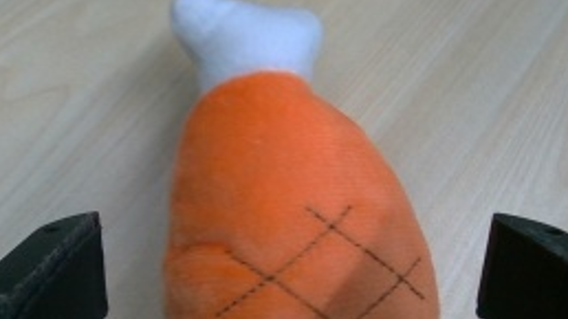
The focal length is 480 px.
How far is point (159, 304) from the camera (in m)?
0.158
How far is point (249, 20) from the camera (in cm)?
14.2
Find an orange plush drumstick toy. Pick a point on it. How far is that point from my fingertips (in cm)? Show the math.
Where the fingertips would meet: at (291, 241), depth ≈ 11.4 cm
Orange plush drumstick toy: at (304, 302), depth ≈ 11.3 cm
Ahead = object depth − fingertip depth = 11.3 − 11.4 = -0.1 cm
Right of the fingertips ≈ 0.3 cm
Down from the fingertips ≈ 1.5 cm
Distance = √(ahead² + right² + down²) = √((-0.1)² + 0.3² + 1.5²) = 1.5 cm
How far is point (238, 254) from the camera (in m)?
0.116
